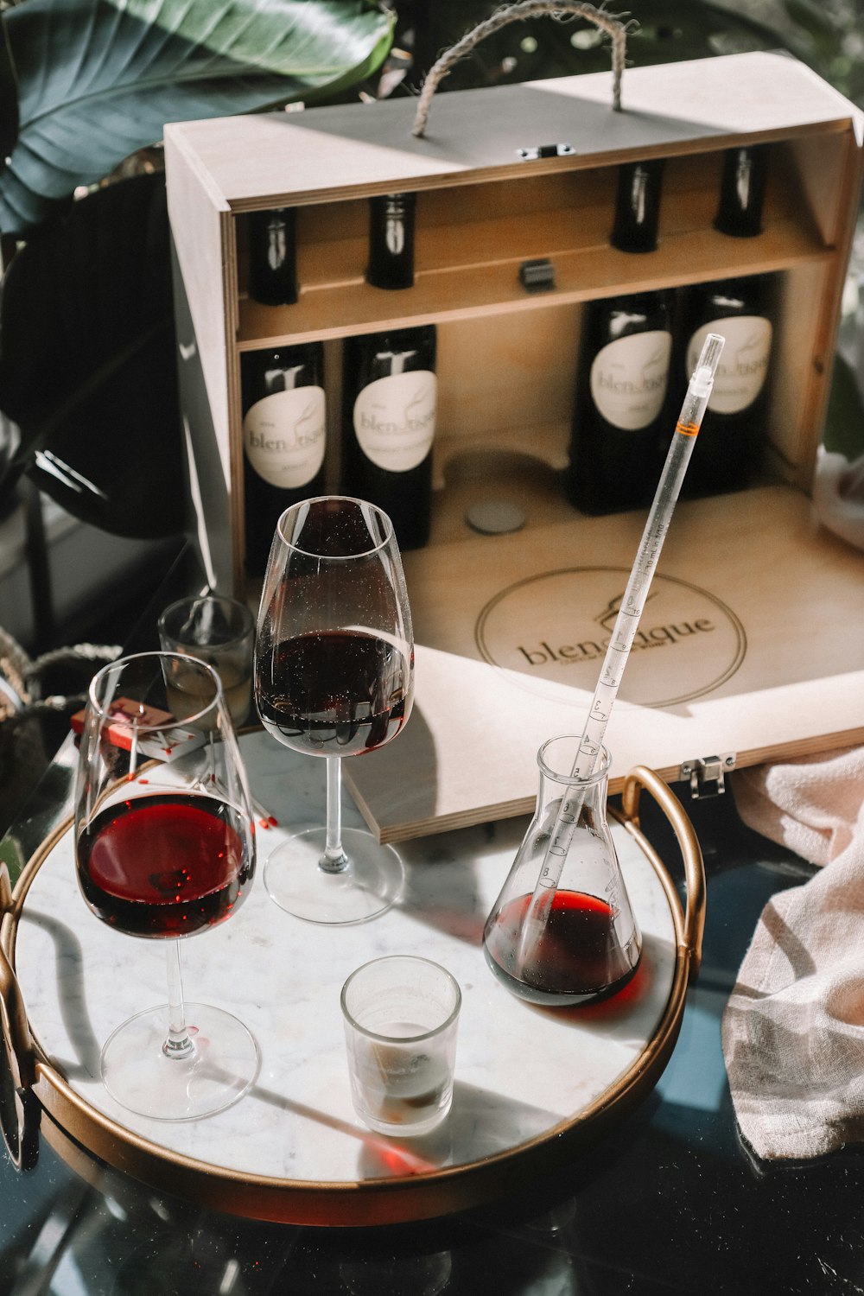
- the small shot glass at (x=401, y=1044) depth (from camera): 100.5 centimeters
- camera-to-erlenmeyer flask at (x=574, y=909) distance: 111.2 centimeters
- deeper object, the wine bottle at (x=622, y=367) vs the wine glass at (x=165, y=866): the wine bottle
